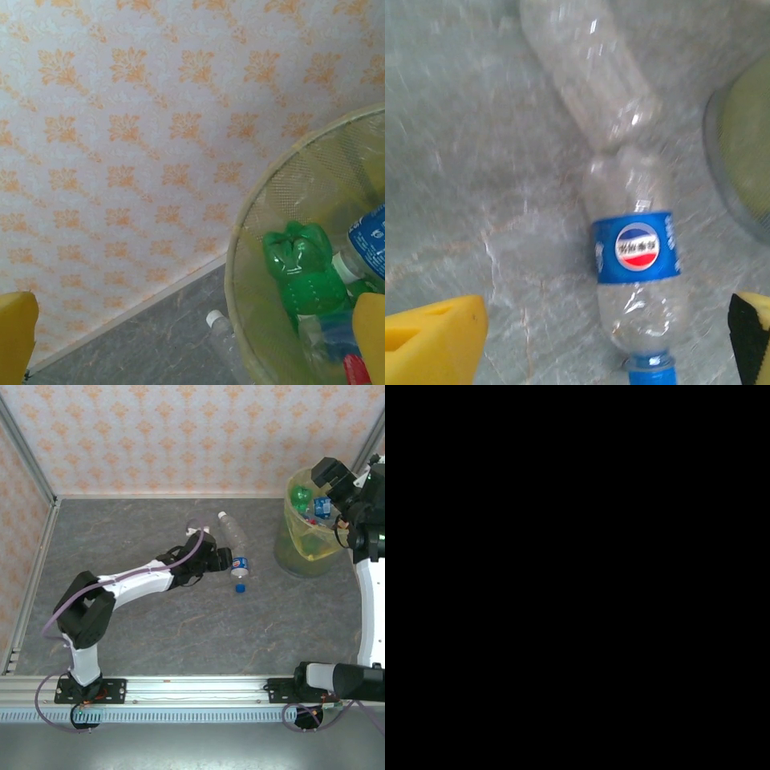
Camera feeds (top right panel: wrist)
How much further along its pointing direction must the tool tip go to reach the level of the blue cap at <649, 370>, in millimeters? Looks like 57 mm.
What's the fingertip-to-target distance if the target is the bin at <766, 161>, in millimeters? Around 237 mm, I'd say.
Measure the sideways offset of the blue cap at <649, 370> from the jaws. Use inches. Roughly 1.1 in to the right.
